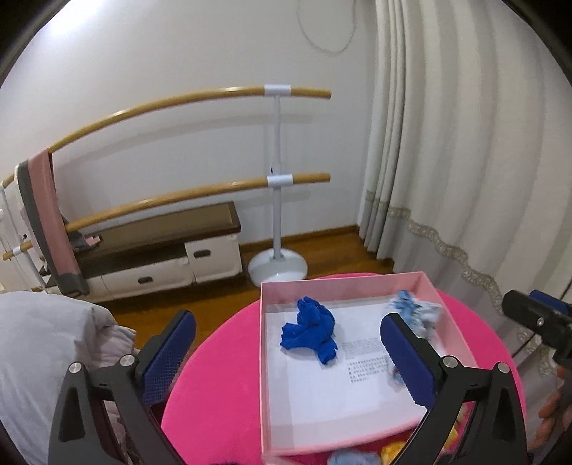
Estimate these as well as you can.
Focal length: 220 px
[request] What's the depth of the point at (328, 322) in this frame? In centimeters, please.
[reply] Roughly 33cm from the viewpoint.
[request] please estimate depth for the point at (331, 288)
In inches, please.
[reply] 16in.
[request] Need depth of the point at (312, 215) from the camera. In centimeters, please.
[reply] I'd estimate 173cm.
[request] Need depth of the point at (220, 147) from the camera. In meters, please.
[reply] Depth: 1.17m.
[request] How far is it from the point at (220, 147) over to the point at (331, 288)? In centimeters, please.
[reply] Somewhere around 113cm.
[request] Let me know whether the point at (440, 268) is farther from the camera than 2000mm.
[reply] No
